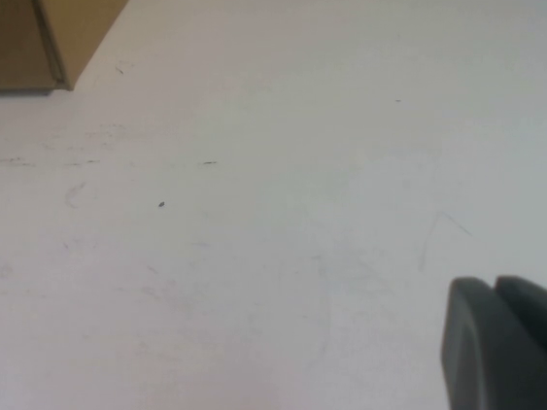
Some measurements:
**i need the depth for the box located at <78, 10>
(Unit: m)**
~0.495 m

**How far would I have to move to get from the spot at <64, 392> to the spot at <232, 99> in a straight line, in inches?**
~10.5 in

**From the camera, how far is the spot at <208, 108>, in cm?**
~45.5 cm

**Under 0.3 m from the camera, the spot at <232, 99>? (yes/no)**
No

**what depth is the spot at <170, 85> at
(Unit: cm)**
~48.5 cm

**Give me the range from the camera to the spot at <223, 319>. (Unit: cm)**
~29.6 cm

